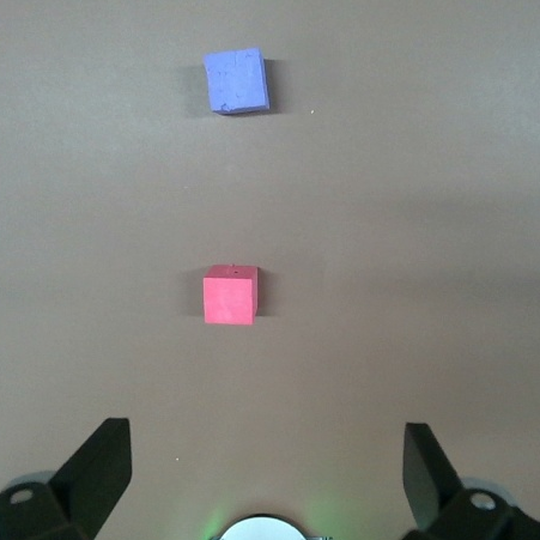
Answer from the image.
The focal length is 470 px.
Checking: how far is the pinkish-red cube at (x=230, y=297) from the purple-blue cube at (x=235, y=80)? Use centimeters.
~24.8 cm
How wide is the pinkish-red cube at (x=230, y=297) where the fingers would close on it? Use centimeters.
6.7 cm or so.
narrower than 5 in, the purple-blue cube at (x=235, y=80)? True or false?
true
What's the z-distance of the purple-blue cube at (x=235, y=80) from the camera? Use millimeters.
Depth: 502 mm.
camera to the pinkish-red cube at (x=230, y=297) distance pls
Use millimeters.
It's 567 mm away.
